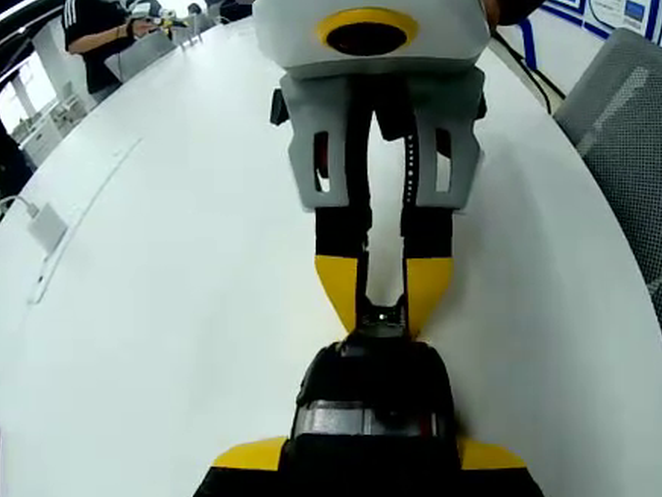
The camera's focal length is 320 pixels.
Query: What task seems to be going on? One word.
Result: Gripping
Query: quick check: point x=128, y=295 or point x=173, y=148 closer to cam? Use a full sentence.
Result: Of point x=128, y=295 and point x=173, y=148, the one in front from the camera's view is point x=128, y=295.
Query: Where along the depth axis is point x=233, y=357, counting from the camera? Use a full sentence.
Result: Along the camera's viewing axis, point x=233, y=357 is 18 cm out.
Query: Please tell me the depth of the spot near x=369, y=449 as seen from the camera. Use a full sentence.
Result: The camera depth at the spot near x=369, y=449 is 6 cm.
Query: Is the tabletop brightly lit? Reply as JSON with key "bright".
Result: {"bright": true}
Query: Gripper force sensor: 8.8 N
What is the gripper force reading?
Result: The gripper force sensor reads 8.8 N.
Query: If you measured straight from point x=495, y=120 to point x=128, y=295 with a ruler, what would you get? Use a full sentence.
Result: Point x=495, y=120 and point x=128, y=295 sit about 39 cm from each other.
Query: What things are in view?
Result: In view are a white table, grey and black grippers with yellow tips, a black object between them, a white adapter with a cable, a grey mesh chair and a person in the background.
